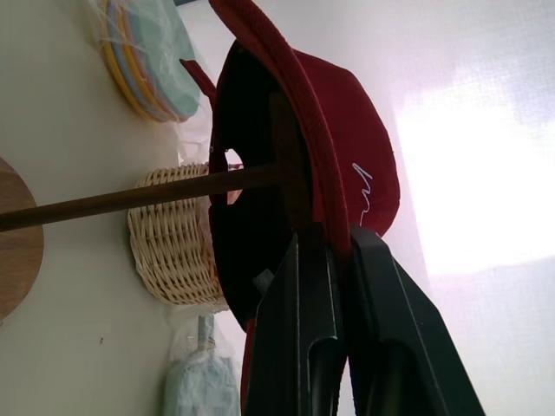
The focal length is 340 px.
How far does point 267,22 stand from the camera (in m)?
0.093

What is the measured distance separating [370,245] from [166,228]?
0.265m

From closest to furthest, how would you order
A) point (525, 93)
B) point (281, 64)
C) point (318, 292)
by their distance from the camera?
1. point (318, 292)
2. point (281, 64)
3. point (525, 93)

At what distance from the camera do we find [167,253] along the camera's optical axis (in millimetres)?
317

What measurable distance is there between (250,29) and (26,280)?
0.651 feet

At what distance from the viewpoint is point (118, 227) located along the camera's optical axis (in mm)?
328

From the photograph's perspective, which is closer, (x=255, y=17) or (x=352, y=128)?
(x=255, y=17)

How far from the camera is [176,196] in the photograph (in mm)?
174

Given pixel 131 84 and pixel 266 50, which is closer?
pixel 266 50

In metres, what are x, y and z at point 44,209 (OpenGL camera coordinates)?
(-0.120, -0.001, -0.177)

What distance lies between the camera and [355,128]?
0.142 m

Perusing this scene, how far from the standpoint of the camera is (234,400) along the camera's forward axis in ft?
1.272

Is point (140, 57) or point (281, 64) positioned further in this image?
point (140, 57)

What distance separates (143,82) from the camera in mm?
375

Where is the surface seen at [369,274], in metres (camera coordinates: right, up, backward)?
(0.020, -0.014, -0.070)

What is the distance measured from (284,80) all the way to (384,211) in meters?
0.079

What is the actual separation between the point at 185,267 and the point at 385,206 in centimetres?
22.3

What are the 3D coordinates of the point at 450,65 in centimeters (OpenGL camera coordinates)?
(30.7, 24.6, -58.6)

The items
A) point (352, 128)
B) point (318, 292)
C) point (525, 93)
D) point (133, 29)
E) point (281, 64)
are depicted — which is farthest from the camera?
point (525, 93)

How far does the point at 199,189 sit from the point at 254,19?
9.5 centimetres

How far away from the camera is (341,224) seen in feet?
0.258

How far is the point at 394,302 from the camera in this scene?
6.5 cm
